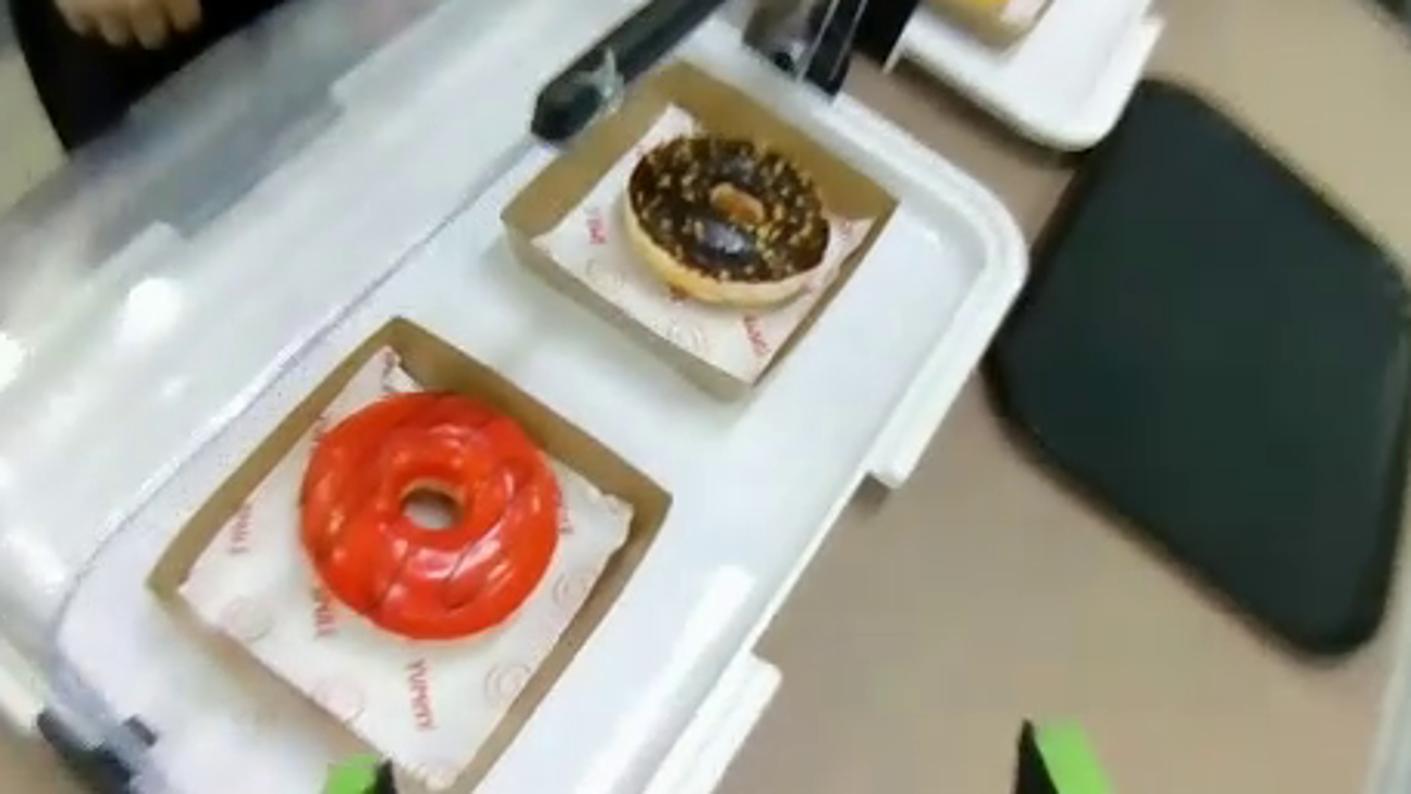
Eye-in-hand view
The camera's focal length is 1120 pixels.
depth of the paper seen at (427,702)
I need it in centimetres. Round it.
38 centimetres

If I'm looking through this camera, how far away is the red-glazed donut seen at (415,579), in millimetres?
373 millimetres

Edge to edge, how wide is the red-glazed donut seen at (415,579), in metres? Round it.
0.09 metres

